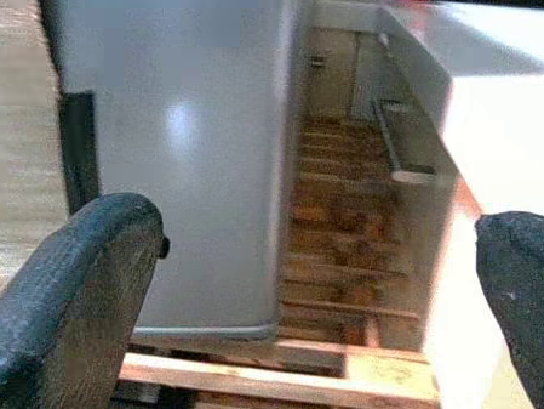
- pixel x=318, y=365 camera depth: 31.3 cm
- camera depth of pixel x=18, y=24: 20.7 cm
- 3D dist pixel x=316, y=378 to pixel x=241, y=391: 4.6 cm
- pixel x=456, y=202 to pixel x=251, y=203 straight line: 12.0 cm
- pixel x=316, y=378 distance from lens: 29.5 cm
